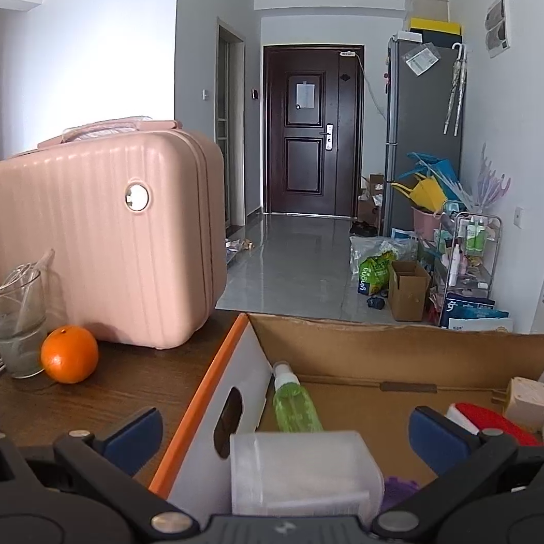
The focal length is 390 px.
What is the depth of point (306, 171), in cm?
439.8
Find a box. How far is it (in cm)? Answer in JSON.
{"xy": [206, 384], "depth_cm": 25.5}
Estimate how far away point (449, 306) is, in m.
1.790
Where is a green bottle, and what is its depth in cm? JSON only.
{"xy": [295, 402], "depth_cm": 30.3}
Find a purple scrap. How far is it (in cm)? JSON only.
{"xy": [400, 489], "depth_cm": 22.9}
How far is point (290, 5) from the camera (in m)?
3.294
